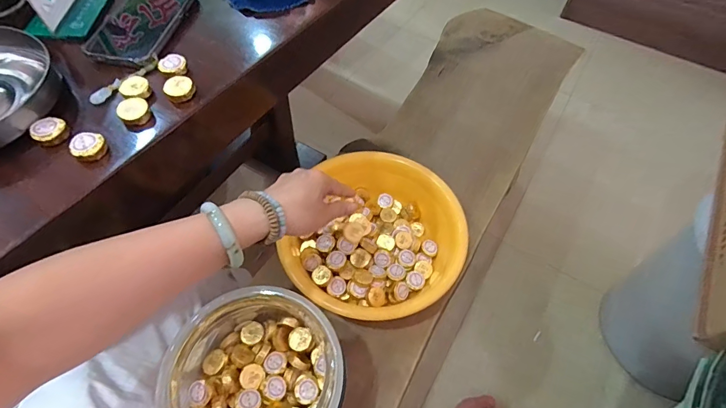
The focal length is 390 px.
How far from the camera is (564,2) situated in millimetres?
1870

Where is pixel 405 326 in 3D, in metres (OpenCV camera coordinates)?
(0.067, 0.194, 0.610)

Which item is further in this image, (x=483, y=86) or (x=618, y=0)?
(x=618, y=0)

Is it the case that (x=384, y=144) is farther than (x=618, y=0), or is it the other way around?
(x=618, y=0)

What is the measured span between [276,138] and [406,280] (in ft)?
2.554

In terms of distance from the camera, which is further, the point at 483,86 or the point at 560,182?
the point at 560,182

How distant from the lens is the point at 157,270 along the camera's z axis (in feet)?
1.022

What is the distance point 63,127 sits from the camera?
0.394 meters

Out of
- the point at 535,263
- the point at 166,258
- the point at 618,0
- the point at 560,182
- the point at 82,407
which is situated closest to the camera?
the point at 166,258

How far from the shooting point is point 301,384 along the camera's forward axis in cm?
47.7

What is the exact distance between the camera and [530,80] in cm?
93.3

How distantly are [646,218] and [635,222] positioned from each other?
3.3 centimetres

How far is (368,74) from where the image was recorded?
155.9 centimetres

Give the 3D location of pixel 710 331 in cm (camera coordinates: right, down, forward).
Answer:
(50.7, 18.6, 56.4)

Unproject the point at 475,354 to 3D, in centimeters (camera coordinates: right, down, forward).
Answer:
(29.4, 39.3, 100.5)

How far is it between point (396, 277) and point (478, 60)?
0.647 meters

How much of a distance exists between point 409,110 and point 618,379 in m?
0.847

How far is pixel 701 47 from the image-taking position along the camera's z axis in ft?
5.320

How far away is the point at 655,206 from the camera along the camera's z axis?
1204mm

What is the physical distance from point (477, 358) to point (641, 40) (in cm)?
165.0

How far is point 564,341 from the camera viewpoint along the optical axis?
1011mm

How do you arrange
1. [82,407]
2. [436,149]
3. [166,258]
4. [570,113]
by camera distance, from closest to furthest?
[166,258] → [82,407] → [436,149] → [570,113]

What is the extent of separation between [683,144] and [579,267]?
57.1 cm
